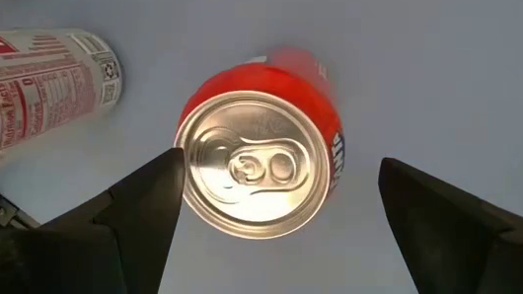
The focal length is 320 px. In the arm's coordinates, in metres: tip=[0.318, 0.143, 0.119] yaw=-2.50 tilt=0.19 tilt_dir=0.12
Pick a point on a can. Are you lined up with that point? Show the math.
Can: pixel (24, 80)
Spot straight below the gripper: (284, 165)
Error right in the picture: about -0.123 m
Error up in the picture: about 0.024 m
Picture right, in the arm's axes = (cos(yaw), sin(yaw)) = (cos(-2.50), sin(-2.50)) = (-0.801, -0.598)
Picture up, in the arm's axes = (-sin(yaw), cos(yaw)) = (0.598, -0.801)
Move = error right * picture right + error up * picture up = -0.123 * (-0.801, -0.598) + 0.024 * (0.598, -0.801) = (0.113, 0.054) m
Target = tip + move = (0.318, 0.143) + (0.113, 0.054) = (0.431, 0.197) m
Length of the move = sqrt(0.113^2 + 0.054^2) = 0.125 m
Lined up (within 0.02 m)? 0.125 >= 0.02, so no
